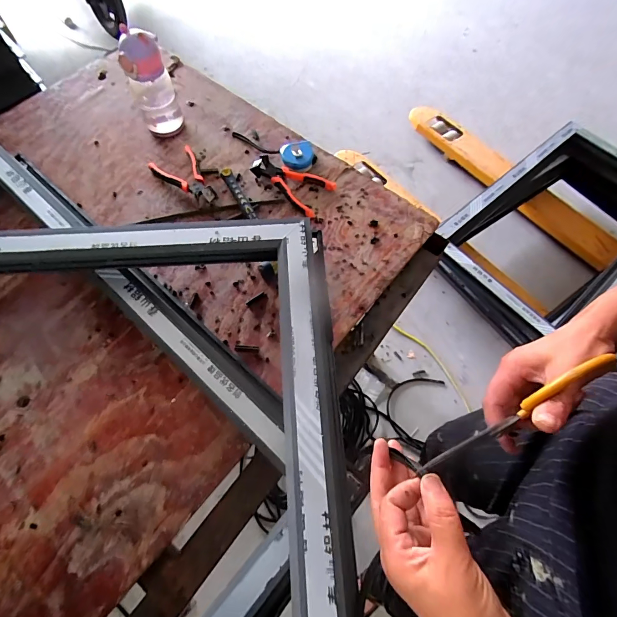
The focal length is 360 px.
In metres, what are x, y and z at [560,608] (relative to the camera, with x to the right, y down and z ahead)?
(0.243, 0.289, 0.358)

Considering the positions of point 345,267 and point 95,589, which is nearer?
point 95,589

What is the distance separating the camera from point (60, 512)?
473mm

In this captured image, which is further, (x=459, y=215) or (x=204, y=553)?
(x=459, y=215)

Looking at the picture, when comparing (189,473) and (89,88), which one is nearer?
(189,473)

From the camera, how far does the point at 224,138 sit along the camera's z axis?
776 mm

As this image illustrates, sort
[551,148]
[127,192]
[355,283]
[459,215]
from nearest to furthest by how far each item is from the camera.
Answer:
[355,283] < [127,192] < [459,215] < [551,148]

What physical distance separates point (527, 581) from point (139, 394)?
21.48 inches

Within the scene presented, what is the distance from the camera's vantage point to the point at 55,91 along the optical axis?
2.601 ft

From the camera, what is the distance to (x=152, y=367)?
1.839ft

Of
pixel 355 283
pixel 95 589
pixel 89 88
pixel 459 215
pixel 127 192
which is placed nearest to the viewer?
pixel 95 589

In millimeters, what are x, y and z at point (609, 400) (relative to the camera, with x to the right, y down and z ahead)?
(320, 97, 390)

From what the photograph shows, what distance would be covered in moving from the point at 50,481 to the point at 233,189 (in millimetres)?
548

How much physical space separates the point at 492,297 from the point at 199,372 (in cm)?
101.4

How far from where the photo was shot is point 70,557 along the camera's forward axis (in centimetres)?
46.6

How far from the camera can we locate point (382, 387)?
4.280 feet

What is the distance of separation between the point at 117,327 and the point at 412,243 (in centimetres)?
55.7

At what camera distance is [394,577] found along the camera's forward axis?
0.899ft

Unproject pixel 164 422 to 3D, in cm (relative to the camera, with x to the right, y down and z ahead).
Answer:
(-21.3, 16.7, 52.6)

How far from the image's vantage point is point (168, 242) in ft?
1.542

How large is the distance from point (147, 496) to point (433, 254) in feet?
1.997

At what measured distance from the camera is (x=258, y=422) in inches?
18.28

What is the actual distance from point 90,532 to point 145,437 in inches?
5.14
